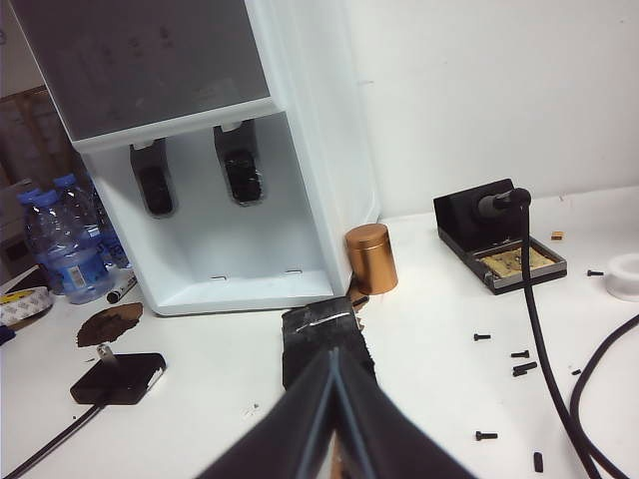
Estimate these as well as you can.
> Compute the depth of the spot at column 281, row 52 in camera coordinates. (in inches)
It's roughly 14.4 inches from the lens.
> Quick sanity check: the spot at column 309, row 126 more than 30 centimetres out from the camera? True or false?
true
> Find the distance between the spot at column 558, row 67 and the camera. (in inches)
I'd say 21.3 inches.
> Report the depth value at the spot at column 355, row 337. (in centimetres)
I'd estimate 38.3 centimetres.
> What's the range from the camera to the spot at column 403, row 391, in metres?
Its depth is about 0.341 metres.
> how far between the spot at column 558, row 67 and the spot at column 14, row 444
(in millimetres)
Just about 685 millimetres.
